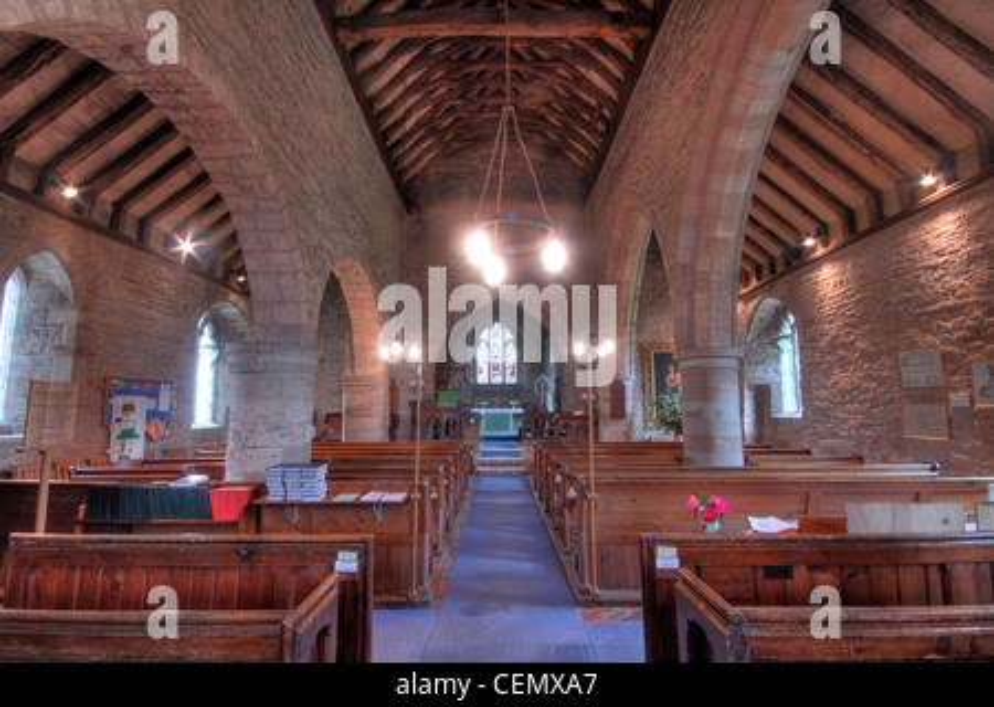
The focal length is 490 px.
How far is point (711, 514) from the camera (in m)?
2.664
